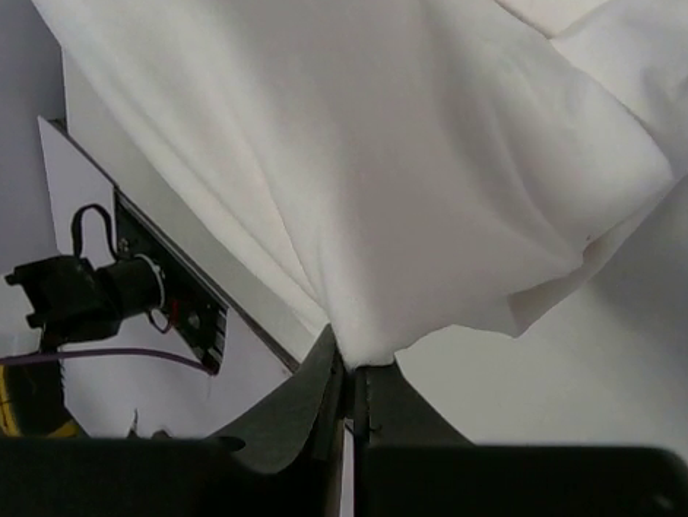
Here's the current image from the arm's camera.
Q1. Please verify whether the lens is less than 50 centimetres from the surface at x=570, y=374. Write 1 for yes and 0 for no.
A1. 1

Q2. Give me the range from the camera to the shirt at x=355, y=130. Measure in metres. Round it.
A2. About 0.15 metres from the camera.

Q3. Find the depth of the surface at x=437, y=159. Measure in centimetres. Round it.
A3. Roughly 17 centimetres.

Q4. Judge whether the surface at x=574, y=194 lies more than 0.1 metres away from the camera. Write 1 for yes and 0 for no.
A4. 1

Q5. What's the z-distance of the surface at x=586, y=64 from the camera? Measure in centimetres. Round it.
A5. Approximately 23 centimetres.

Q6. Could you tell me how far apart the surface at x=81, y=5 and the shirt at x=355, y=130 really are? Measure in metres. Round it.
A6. Around 0.09 metres.

